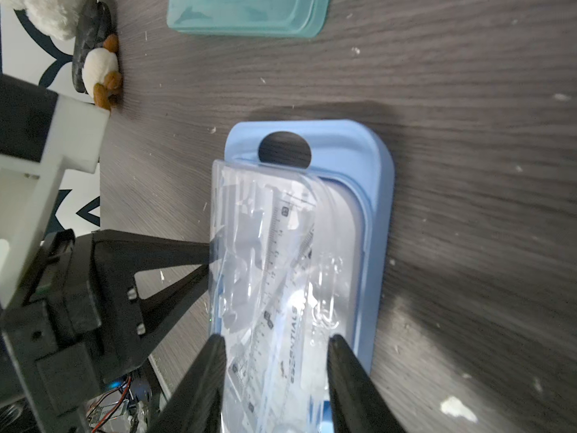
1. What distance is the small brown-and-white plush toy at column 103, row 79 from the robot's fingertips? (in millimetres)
Estimated at 419 mm.
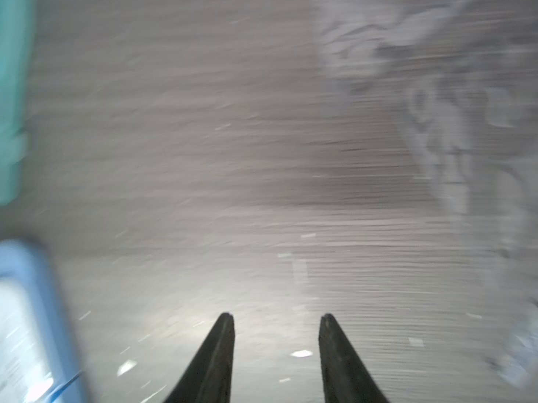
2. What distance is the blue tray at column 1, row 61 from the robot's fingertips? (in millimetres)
Estimated at 279 mm.
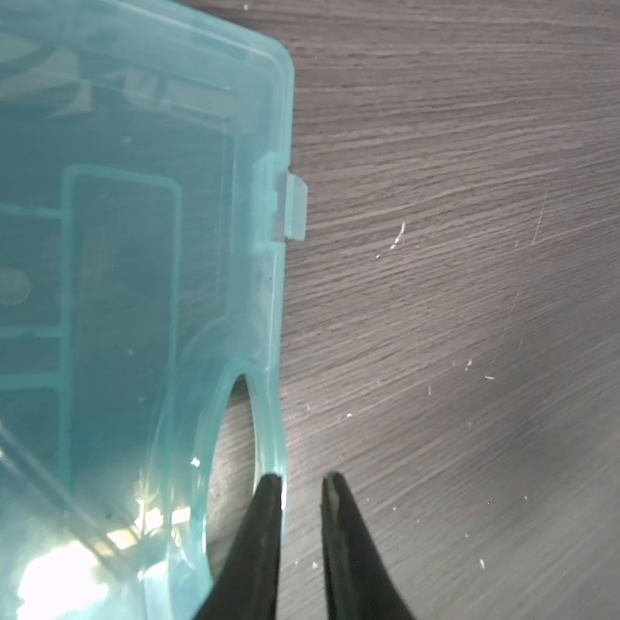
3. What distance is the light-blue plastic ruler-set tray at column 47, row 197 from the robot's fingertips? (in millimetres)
Estimated at 99 mm.
